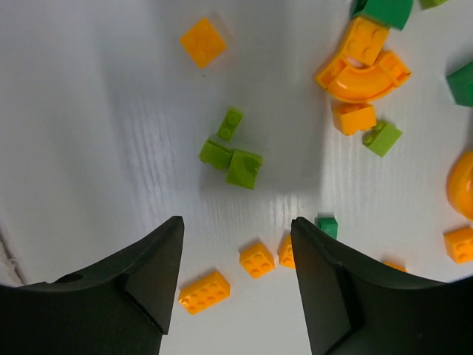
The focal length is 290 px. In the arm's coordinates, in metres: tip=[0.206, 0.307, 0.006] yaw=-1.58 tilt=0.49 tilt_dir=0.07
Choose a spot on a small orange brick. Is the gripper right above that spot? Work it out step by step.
Small orange brick: pixel (256, 258)
Where the gripper would land: (238, 203)
Error right in the image ≈ 0.010 m
Error up in the image ≈ -0.034 m
Image right, in the arm's axes = (cos(yaw), sin(yaw)) = (cos(-1.58), sin(-1.58)) = (-0.009, -1.000)
Image up, in the arm's axes = (-sin(yaw), cos(yaw)) = (1.000, -0.009)
Move = error right × image right + error up × image up = 0.010 × (-0.009, -1.000) + (-0.034) × (1.000, -0.009) = (-0.034, -0.010) m
Goal = tip + move = (0.206, 0.307) + (-0.034, -0.010) = (0.172, 0.297) m
Length of the move = √((-0.034)² + (-0.010)²) = 0.035 m
Lined up (within 0.02 m)? 0.035 ≥ 0.02, so no
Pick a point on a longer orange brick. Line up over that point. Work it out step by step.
Longer orange brick: pixel (203, 291)
Where the gripper would land: (238, 203)
Error right in the image ≈ -0.023 m
Error up in the image ≈ -0.060 m
Image right, in the arm's axes = (cos(yaw), sin(yaw)) = (cos(-1.58), sin(-1.58)) = (-0.009, -1.000)
Image up, in the arm's axes = (-sin(yaw), cos(yaw)) = (1.000, -0.009)
Move = error right × image right + error up × image up = -0.023 × (-0.009, -1.000) + (-0.060) × (1.000, -0.009) = (-0.060, 0.024) m
Goal = tip + move = (0.206, 0.307) + (-0.060, 0.024) = (0.146, 0.331) m
Length of the move = √((-0.060)² + 0.024²) = 0.065 m
Already lined up (within 0.02 m)? 0.065 ≥ 0.02, so no
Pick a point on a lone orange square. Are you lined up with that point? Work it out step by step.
Lone orange square: pixel (203, 41)
Where the gripper would land: (238, 203)
Error right in the image ≈ -0.015 m
Error up in the image ≈ 0.085 m
Image right, in the arm's axes = (cos(yaw), sin(yaw)) = (cos(-1.58), sin(-1.58)) = (-0.009, -1.000)
Image up, in the arm's axes = (-sin(yaw), cos(yaw)) = (1.000, -0.009)
Move = error right × image right + error up × image up = -0.015 × (-0.009, -1.000) + 0.085 × (1.000, -0.009) = (0.085, 0.014) m
Goal = tip + move = (0.206, 0.307) + (0.085, 0.014) = (0.291, 0.321) m
Length of the move = √(0.085² + 0.014²) = 0.086 m
Lined up (within 0.02 m)? 0.086 ≥ 0.02, so no
